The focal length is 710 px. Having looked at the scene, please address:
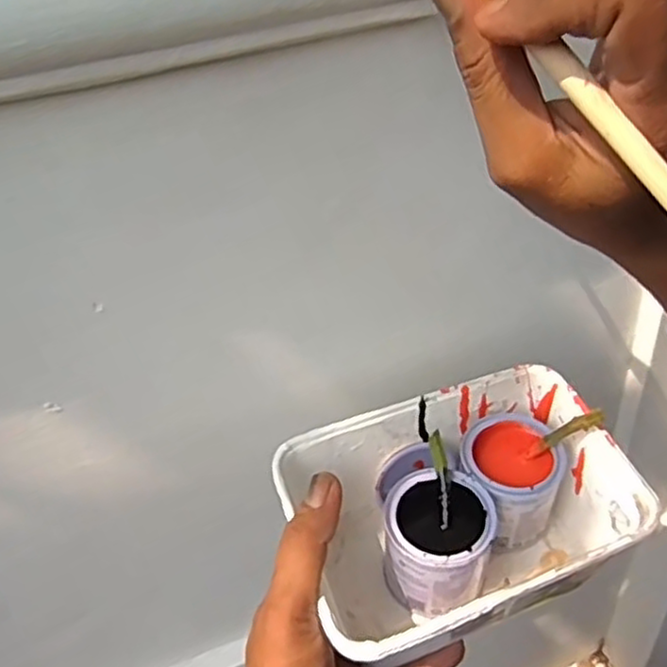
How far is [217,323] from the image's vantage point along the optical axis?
412 millimetres

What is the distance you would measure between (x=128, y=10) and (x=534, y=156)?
16.2 centimetres

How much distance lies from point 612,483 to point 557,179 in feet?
0.67

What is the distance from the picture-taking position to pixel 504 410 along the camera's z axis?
413mm

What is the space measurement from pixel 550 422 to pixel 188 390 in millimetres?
217

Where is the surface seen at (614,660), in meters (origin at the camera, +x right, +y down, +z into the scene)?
(0.376, 0.437, 0.913)

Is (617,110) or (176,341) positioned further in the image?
(176,341)

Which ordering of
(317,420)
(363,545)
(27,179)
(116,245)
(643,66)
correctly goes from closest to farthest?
(643,66), (27,179), (116,245), (363,545), (317,420)

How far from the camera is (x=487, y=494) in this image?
1.192 ft

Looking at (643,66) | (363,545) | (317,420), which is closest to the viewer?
(643,66)

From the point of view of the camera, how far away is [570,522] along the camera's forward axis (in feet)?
1.32

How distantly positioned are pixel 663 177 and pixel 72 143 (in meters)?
0.25

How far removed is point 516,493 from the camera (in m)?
0.36

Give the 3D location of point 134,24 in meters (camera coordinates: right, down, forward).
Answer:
(-0.075, -0.117, 0.276)

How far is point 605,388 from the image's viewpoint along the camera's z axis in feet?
1.89

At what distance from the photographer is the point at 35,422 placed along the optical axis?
0.40 m

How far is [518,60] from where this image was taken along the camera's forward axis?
0.707 feet

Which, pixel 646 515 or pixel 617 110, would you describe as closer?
pixel 617 110

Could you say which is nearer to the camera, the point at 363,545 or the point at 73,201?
the point at 73,201

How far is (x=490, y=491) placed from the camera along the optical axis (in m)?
0.36

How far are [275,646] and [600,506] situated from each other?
0.629 ft

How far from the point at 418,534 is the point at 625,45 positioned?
0.868 ft

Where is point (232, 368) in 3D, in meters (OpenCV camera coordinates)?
(-0.061, 0.022, 0.438)
